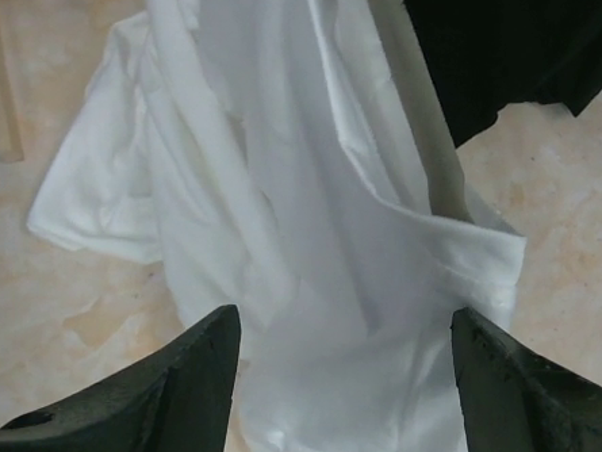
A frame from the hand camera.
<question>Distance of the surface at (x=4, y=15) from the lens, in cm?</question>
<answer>42.0 cm</answer>
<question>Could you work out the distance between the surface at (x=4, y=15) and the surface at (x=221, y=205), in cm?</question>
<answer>21.5 cm</answer>
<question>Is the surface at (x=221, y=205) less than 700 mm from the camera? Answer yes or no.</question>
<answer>Yes</answer>
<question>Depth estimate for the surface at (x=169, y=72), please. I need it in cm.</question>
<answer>42.4 cm</answer>
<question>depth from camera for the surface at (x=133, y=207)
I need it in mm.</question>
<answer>401 mm</answer>
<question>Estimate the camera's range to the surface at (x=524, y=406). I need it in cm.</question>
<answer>8.5 cm</answer>
